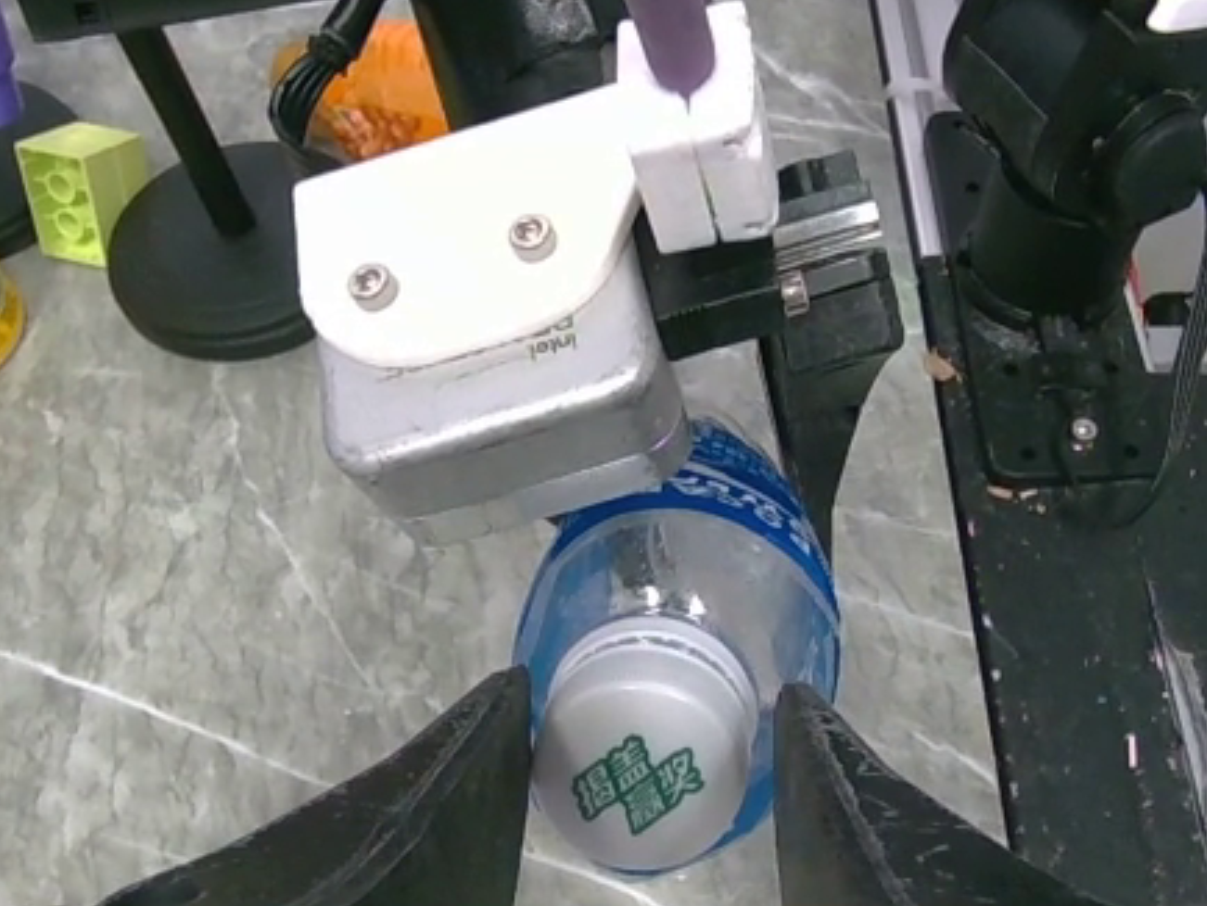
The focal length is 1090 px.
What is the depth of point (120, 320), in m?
0.456
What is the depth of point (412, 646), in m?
0.387
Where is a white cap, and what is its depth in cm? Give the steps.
Location: (649, 729)
Endpoints: (624, 867), (666, 617)
Size in the image = sqrt((666 - 624)^2 + (867 - 617)^2) = 254 px
True size: about 3.5 cm
Depth = focal length * true size / size in the image = 1090 * 3.5 / 254 = 15.0 cm
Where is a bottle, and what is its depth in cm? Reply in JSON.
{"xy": [685, 596], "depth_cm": 16.0}
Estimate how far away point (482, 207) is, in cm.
12.9
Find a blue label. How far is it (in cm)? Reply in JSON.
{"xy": [730, 484], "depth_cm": 17.8}
